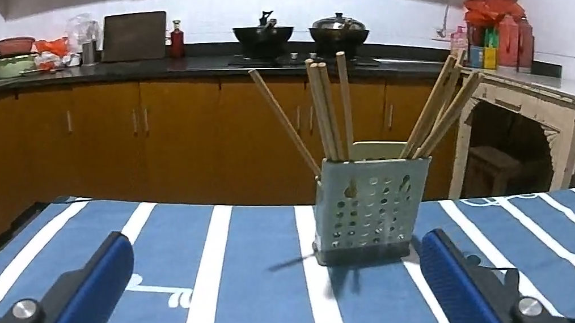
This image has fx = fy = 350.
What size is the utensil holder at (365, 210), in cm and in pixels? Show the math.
Real size ~ 15.3 cm
Edge pixels: (367, 262), (375, 143)
Apparent size = sqrt((375 - 367)**2 + (262 - 143)**2) = 119 px
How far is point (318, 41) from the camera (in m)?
1.74
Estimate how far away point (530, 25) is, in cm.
175.1
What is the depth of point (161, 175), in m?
1.61
